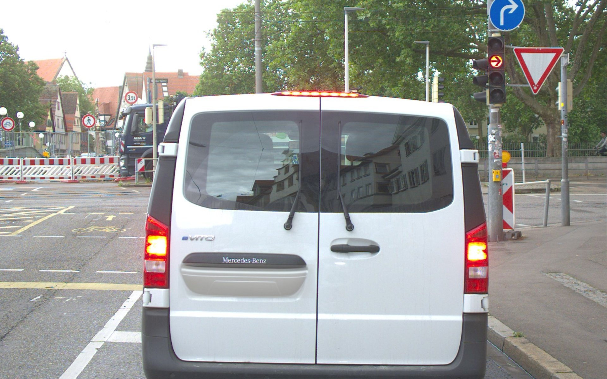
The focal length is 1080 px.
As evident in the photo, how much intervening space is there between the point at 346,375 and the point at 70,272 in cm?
836

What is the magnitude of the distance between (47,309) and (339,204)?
231 inches

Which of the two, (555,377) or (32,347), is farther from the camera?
(32,347)

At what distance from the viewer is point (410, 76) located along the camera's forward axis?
5272 centimetres

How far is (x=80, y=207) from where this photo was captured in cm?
2658

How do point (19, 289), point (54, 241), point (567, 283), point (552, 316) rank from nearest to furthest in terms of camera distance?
point (552, 316), point (19, 289), point (567, 283), point (54, 241)

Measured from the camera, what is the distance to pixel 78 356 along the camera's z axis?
824 centimetres

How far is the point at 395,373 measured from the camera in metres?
5.48

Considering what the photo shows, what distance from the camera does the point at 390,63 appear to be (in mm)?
54484

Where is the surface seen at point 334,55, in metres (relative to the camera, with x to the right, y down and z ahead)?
(1.45, -5.80, 48.60)

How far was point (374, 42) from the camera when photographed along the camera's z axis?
44.8 meters

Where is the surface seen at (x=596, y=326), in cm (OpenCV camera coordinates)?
(255, 121, 936)

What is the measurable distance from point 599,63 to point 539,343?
42.5 metres

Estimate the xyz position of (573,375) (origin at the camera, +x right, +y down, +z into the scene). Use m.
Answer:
(1.83, 1.27, 7.27)

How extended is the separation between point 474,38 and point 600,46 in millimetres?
6379

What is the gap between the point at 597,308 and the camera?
10474 millimetres

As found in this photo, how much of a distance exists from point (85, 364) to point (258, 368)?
296cm

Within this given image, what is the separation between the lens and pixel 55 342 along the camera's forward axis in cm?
880

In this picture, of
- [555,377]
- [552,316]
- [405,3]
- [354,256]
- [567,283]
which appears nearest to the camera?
[354,256]

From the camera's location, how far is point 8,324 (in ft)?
31.3

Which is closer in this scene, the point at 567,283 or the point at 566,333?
the point at 566,333

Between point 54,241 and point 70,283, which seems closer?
point 70,283

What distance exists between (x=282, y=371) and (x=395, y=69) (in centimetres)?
4577
